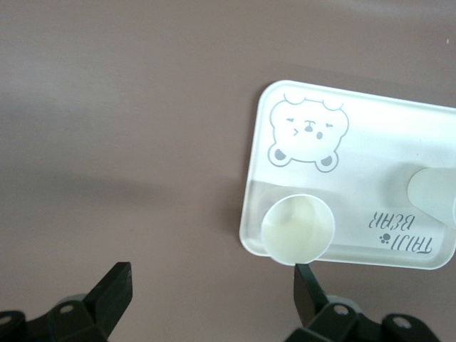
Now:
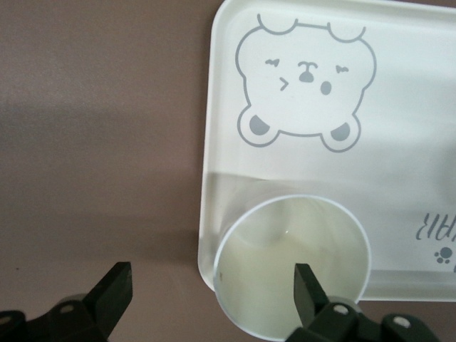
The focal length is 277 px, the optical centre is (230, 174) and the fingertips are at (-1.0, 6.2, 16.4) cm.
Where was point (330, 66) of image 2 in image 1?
[323, 123]
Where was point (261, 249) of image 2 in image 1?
[277, 226]
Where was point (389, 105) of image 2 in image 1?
[355, 147]
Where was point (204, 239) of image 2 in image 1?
[245, 219]
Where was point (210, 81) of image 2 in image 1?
[255, 129]
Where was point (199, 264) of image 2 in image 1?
[240, 233]
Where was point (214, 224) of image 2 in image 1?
[251, 210]
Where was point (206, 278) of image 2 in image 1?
[244, 242]
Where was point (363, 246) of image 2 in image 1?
[332, 227]
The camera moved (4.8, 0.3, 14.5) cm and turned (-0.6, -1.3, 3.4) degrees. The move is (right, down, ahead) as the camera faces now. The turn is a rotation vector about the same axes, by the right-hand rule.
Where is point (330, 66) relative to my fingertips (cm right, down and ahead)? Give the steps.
Same point in image 1: (323, 123)
Lens distortion: small
Without the rotation = (323, 123) rotated by (0.6, 1.3, -3.4) degrees = (327, 114)
Disparity in y = 114 - 66 = 48 px
Pixels from centre = 114 - 174 = -60 px
Depth = (focal length * move down - pixels from centre * move ahead) / disparity = (277 * 0.3 - (-60) * 14.5) / 48 = (83.1 - (-870)) / 48 = 953.1 / 48 = 19.9 cm
Right of the camera = (x - centre x) * depth / focal length = (330 - 230) * 19.9 / 277 = 7.2 cm
Down from the camera = (y - centre y) * depth / focal length = (66 - 174) * 19.9 / 277 = -7.8 cm
From the fingertips = (right, down, depth) - fingertips = (7.2, -7.8, 19.9) - (-1.0, 6.2, 16.4) = (8.2, -14.0, 3.5) cm
Between the fingers? no
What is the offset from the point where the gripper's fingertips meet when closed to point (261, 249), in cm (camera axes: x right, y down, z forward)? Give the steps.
Same point in image 1: (277, 226)
Lens distortion: small
Without the rotation = (277, 226) rotated by (0.6, 1.3, -3.4) degrees = (286, 220)
Disparity in y = 220 - 249 = -29 px
Pixels from centre = 220 - 174 = 46 px
Depth = (focal length * move down - pixels from centre * move ahead) / disparity = (277 * 0.3 - 46 * 14.5) / (-29) = (83.1 - 667) / (-29) = -583.9 / (-29) = 20.1 cm
Right of the camera = (x - centre x) * depth / focal length = (261 - 230) * 20.1 / 277 = 2.2 cm
Down from the camera = (y - centre y) * depth / focal length = (249 - 174) * 20.1 / 277 = 5.4 cm
From the fingertips = (right, down, depth) - fingertips = (2.2, 5.4, 20.1) - (-1.0, 6.2, 16.4) = (3.2, -0.8, 3.7) cm
Between the fingers? no
